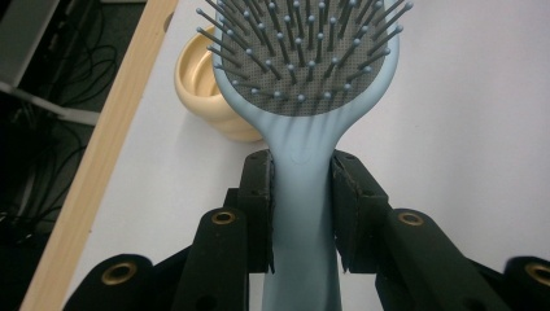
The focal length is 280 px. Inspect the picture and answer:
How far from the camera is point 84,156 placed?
45.1 centimetres

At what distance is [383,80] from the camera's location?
0.10m

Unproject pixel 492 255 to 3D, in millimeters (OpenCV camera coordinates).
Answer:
(186, 86, 239)

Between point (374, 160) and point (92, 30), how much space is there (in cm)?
198.0

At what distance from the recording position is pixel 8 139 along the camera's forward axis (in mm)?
1162

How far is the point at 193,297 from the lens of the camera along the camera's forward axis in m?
0.05

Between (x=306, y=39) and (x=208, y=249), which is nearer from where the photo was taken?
(x=208, y=249)

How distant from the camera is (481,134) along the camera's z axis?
0.874 ft

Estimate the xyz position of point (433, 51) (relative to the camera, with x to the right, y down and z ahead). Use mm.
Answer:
(172, -113, 302)

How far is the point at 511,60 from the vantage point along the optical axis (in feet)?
0.91

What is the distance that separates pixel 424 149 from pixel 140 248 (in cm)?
34.4

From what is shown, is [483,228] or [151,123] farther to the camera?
[151,123]

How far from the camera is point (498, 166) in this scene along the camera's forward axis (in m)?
0.26

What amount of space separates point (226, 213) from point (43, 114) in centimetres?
195.3

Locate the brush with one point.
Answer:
(305, 97)

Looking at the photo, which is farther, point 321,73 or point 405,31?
point 405,31

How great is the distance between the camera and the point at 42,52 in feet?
5.58

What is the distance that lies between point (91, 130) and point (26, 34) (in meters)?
0.52
